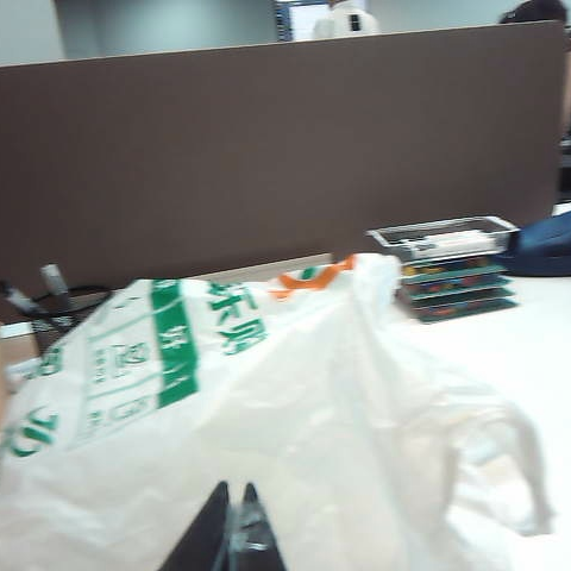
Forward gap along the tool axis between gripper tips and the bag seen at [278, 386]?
Roughly 141 millimetres.
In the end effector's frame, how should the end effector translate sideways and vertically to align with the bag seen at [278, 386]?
4 millimetres to the right, 90 millimetres down.
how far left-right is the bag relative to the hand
4 millimetres to the right.
